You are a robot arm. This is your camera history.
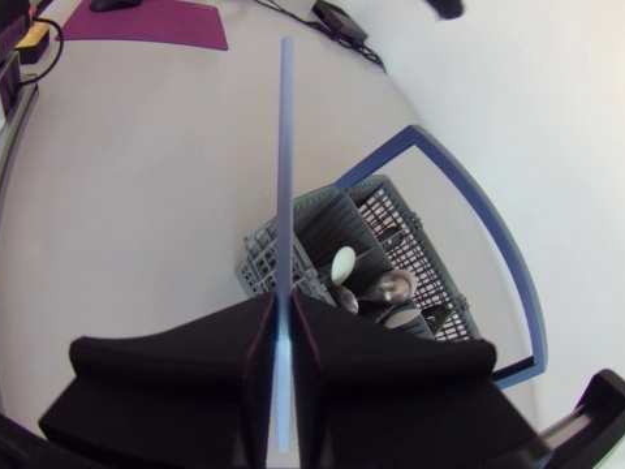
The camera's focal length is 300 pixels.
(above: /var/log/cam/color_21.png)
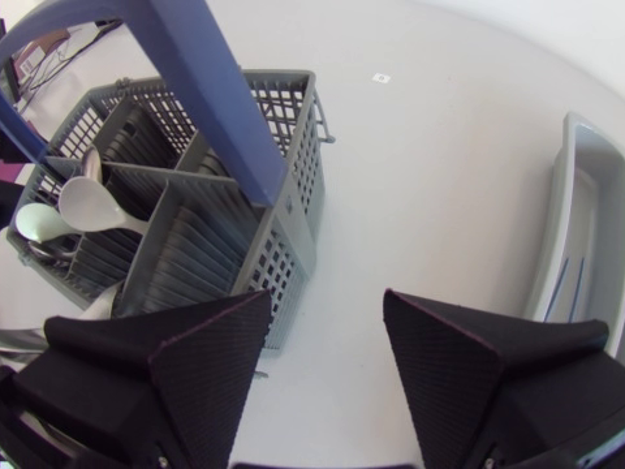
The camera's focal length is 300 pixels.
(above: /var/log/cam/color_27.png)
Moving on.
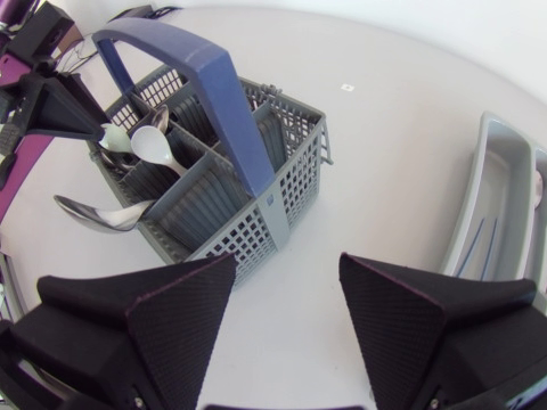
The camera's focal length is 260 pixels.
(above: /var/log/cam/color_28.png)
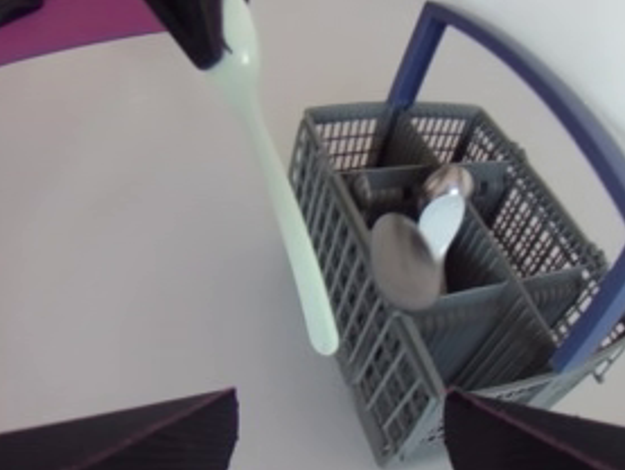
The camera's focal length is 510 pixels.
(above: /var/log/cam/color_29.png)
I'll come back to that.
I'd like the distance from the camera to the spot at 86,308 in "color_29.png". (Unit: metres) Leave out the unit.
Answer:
0.349
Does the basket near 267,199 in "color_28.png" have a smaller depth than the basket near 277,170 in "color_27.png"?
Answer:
Nope.
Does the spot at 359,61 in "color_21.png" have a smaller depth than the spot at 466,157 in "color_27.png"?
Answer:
Nope.
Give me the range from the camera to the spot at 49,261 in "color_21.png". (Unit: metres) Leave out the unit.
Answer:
0.194
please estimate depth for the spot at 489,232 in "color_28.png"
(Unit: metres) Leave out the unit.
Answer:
0.226
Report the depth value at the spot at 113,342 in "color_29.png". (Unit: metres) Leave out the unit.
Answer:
0.334
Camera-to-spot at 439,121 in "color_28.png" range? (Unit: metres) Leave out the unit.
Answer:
0.309
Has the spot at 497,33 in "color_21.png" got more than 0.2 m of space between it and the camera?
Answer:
Yep.
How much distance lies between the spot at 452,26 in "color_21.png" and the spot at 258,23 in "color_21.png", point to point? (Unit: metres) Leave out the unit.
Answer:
0.554
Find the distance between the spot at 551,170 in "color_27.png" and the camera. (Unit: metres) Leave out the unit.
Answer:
0.227
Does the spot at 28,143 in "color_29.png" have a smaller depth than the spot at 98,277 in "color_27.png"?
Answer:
Nope.
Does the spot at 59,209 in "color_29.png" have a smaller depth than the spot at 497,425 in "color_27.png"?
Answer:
Nope.
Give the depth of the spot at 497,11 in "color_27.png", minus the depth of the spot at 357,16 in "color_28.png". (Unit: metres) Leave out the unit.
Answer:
-0.152
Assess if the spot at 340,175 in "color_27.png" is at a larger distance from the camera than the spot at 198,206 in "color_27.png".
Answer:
Yep.
